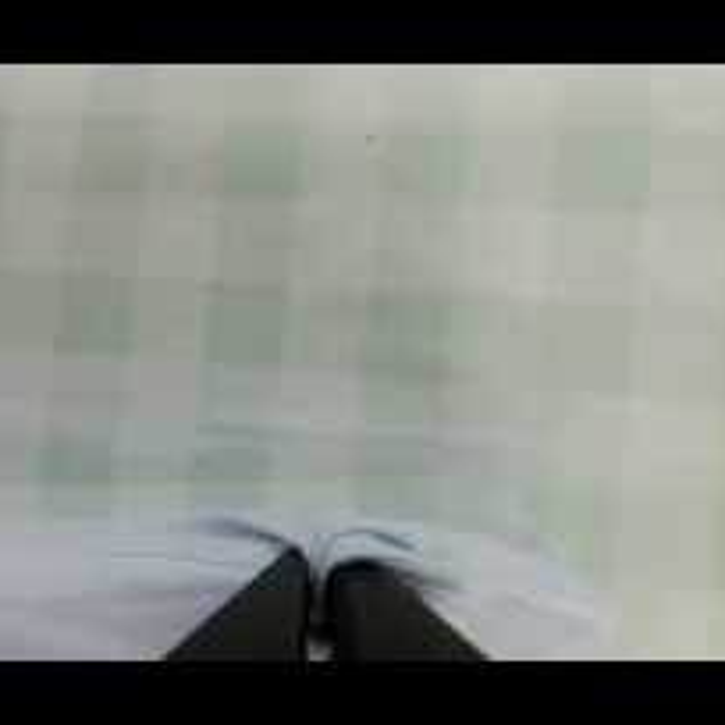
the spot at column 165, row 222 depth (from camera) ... 41 centimeters.
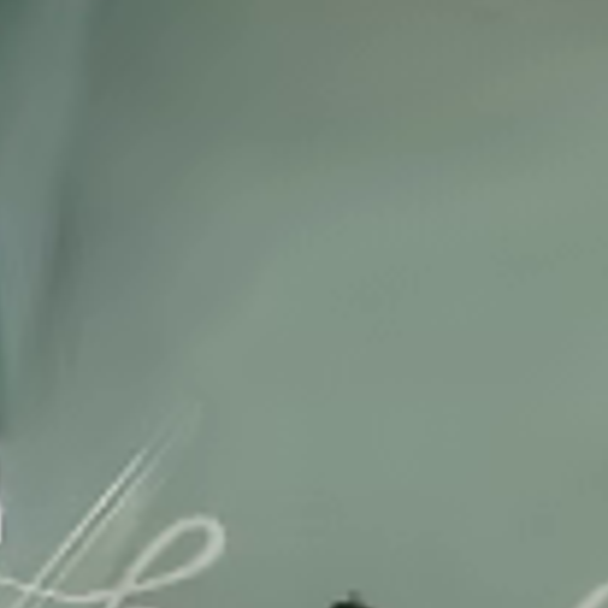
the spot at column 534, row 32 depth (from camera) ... 18 centimeters.
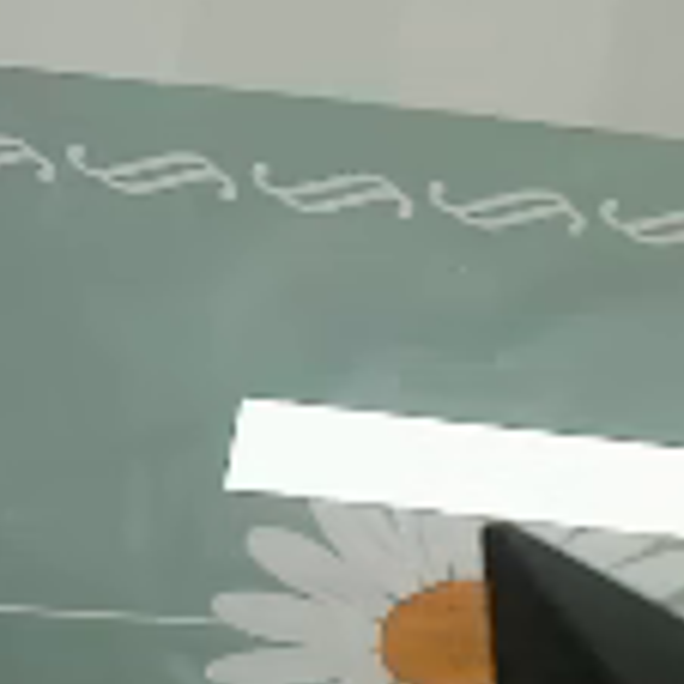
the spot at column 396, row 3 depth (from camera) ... 26 centimeters.
